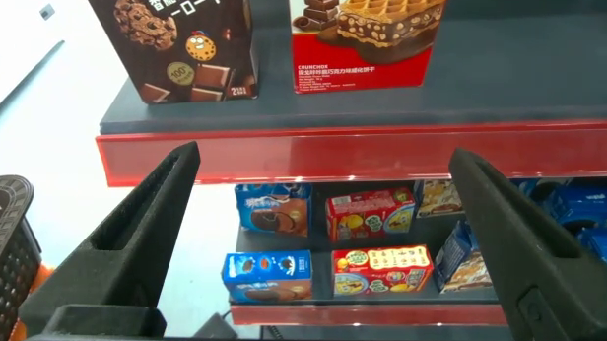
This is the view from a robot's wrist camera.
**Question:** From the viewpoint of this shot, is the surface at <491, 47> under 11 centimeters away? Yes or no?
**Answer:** No.

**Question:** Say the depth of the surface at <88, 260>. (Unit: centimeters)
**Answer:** I'd estimate 7.3 centimeters.

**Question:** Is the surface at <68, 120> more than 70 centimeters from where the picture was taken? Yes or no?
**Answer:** Yes.

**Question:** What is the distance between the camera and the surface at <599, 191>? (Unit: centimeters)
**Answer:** The depth is 48.8 centimeters.

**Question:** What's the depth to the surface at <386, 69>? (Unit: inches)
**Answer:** The camera is 9.0 inches from the surface at <386, 69>.

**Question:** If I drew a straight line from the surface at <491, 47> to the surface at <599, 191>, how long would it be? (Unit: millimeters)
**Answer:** Estimated: 382 millimeters.

